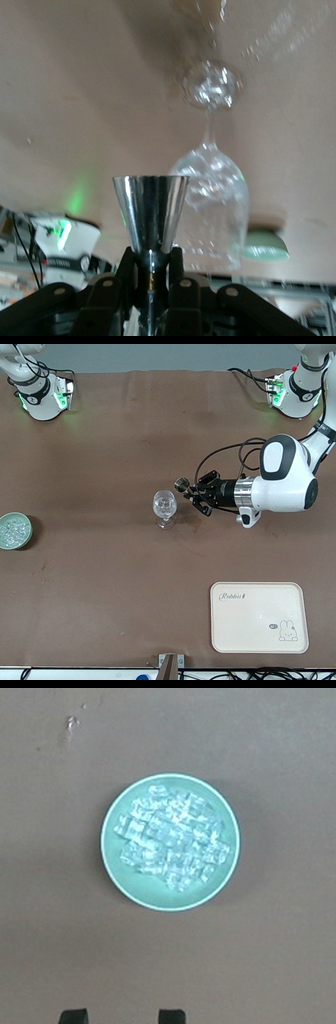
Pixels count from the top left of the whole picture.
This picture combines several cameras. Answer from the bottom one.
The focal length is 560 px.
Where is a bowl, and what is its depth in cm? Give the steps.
Pixel: (172, 844)
Opposite edges: (101, 842), (240, 842)
Apparent size = 240 - 101 = 139 px
Physical size ≈ 13.8 cm
Depth = focal length × physical size / apparent size = 560 × 13.8 / 139 = 55.6 cm
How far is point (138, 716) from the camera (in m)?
0.582
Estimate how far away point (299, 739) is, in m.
0.582
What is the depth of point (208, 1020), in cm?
61.7
